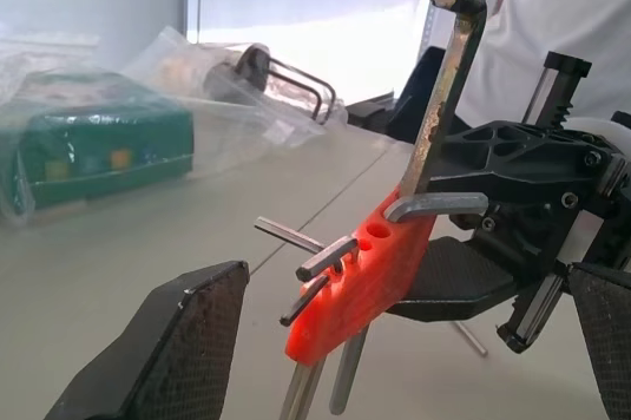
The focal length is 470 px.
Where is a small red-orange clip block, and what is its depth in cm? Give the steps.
Location: (374, 280)
Edge pixels: (307, 364), (411, 221)
Apparent size = sqrt((411 - 307)^2 + (364 - 221)^2) = 177 px
Actual size ≈ 3.8 cm
Distance from the camera = focal length * actual size / apparent size = 470 * 3.8 / 177 = 10.1 cm
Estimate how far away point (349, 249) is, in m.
0.099
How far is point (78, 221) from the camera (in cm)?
39.3
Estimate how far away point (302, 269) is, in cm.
9.5
